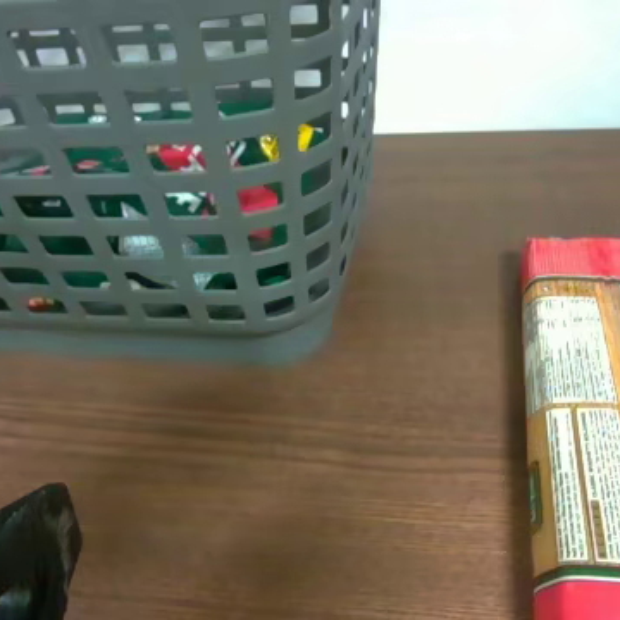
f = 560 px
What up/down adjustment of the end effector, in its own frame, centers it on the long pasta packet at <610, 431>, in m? down 0.082
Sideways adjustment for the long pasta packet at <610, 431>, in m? right 0.113
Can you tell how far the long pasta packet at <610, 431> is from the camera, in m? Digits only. 0.249
